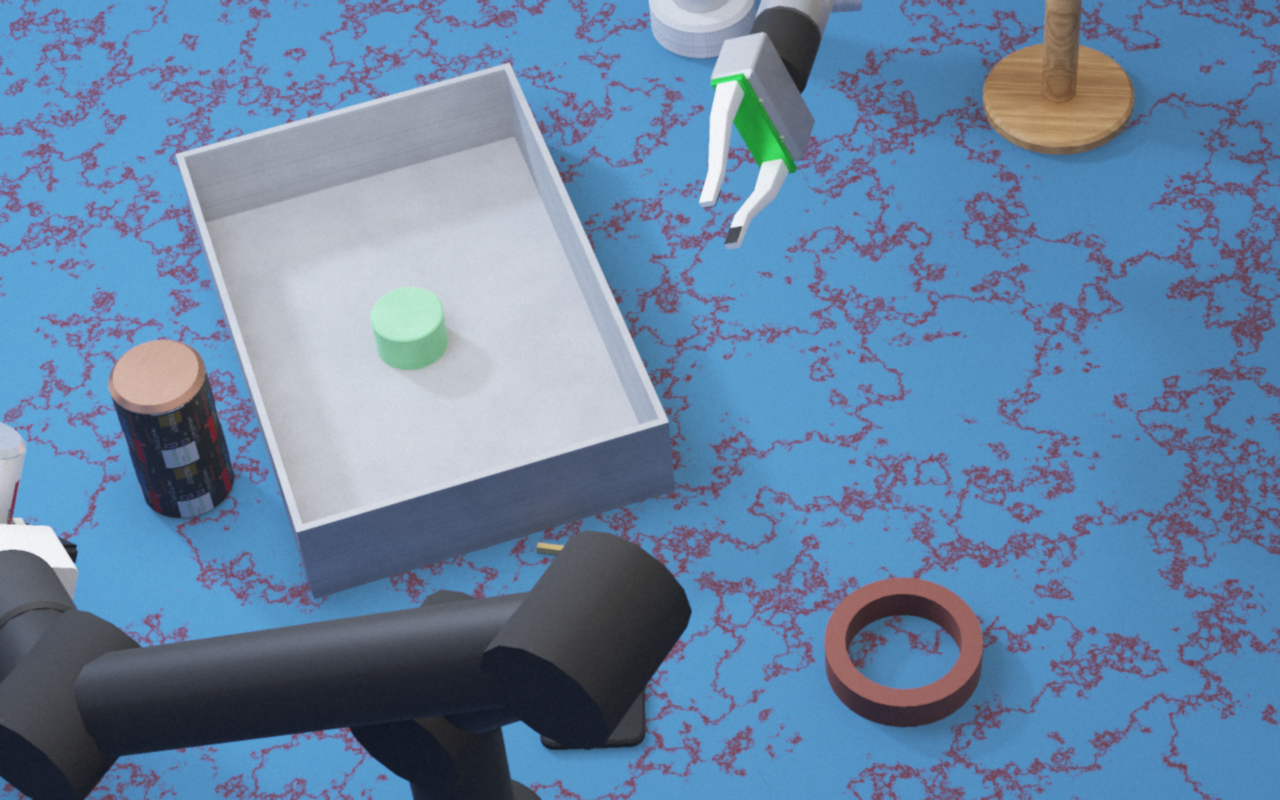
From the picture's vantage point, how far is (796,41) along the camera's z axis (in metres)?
1.984

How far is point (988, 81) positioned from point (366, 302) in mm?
510

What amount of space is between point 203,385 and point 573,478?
257mm

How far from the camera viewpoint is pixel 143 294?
7.157ft

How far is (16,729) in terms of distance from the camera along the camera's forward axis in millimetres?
1628

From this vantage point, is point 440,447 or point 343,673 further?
point 440,447

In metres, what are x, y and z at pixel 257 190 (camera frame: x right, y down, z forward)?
(-0.290, -0.159, 2.214)

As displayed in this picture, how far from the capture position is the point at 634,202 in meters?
2.209

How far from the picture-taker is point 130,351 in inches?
77.95

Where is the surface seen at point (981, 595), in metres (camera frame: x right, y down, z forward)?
(0.228, 0.131, 1.951)

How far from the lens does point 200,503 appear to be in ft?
6.649

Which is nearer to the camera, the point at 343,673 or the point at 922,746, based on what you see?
the point at 343,673

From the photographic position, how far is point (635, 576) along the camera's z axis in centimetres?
153.2

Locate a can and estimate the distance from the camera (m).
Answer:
[172,428], 1.962 m

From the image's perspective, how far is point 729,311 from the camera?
213.1 centimetres

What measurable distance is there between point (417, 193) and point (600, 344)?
215 mm

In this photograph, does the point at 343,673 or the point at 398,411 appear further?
the point at 398,411

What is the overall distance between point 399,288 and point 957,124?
0.455 meters
